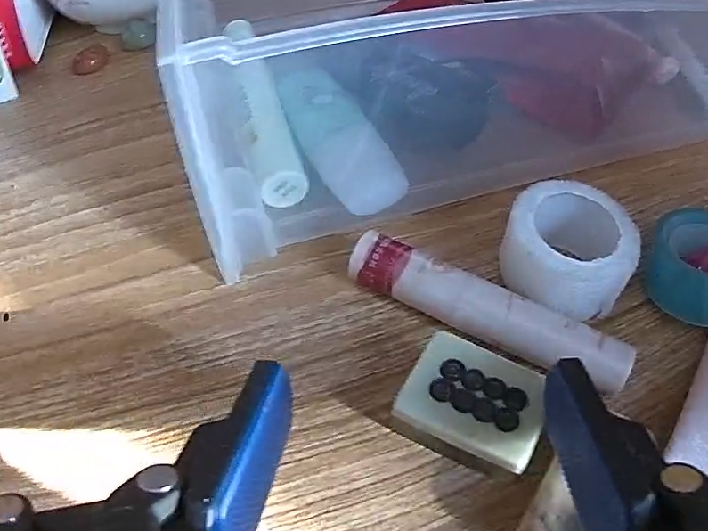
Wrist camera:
[request] Which direction, right or left, gets the white tape roll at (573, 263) over to the red label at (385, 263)?
[reply] Left
[request] Relative to the red label at (385, 263), where is the pale tube at (484, 311) along the camera's left/right, up/down and forward/back axes? A rough figure will do.
[reply] Right by 3 centimeters / down by 1 centimeter / back by 1 centimeter
[request] Is the white tape roll narrow enough for the jaws at an opening of 8.8 centimeters? Yes or no?
[reply] Yes
